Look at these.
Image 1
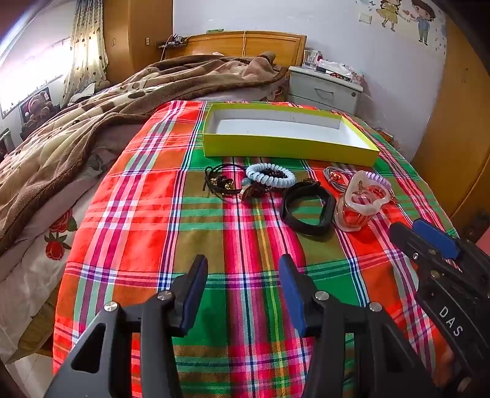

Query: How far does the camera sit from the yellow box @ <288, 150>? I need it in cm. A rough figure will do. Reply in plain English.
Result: Somewhere near 24 centimeters.
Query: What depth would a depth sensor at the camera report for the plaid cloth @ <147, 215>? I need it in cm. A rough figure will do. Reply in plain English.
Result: The depth is 17 centimeters.
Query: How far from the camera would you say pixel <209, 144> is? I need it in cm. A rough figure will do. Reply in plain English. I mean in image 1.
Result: Depth: 23 centimeters.
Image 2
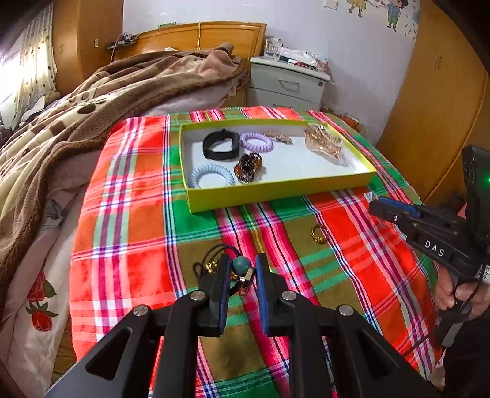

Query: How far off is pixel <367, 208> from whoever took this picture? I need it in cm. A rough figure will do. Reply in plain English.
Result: It's 23 centimeters away.
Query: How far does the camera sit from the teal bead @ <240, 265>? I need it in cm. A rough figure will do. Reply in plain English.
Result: Roughly 11 centimeters from the viewpoint.
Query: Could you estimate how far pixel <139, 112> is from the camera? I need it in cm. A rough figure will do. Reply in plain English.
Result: 39 centimeters from the camera.
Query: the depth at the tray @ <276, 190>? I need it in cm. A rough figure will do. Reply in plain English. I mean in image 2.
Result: Around 20 centimeters.
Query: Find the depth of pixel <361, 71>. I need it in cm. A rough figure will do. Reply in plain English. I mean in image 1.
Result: The camera is 77 centimeters from pixel <361, 71>.
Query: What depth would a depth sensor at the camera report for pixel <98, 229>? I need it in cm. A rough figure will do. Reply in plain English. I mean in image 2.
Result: Looks like 16 centimeters.
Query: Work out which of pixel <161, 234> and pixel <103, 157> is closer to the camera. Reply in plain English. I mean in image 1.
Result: Closer: pixel <161, 234>
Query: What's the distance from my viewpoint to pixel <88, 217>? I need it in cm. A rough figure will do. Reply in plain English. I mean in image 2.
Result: That's 17 centimeters.
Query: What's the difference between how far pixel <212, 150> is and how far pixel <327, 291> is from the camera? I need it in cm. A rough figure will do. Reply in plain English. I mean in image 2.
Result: Around 11 centimeters deeper.
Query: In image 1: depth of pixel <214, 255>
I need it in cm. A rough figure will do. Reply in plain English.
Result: I'd say 15 centimeters.
